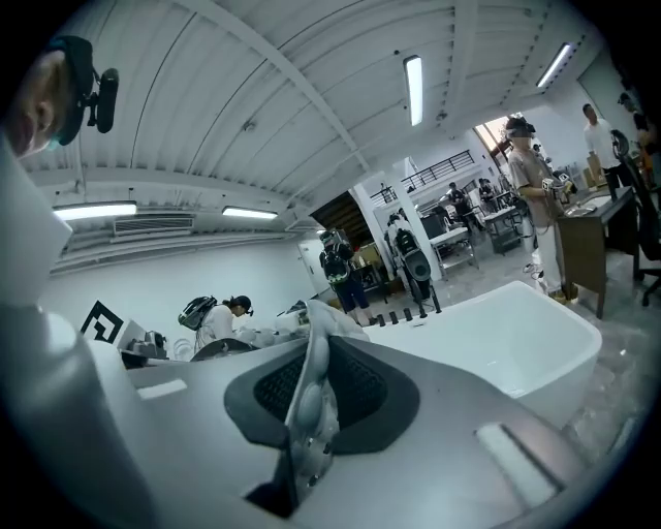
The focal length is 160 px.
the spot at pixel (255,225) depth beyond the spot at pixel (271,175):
1.21 m.
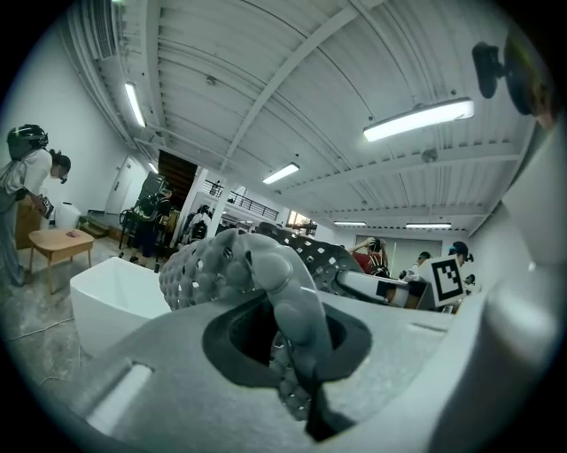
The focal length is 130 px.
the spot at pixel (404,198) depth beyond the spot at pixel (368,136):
1.17 m.
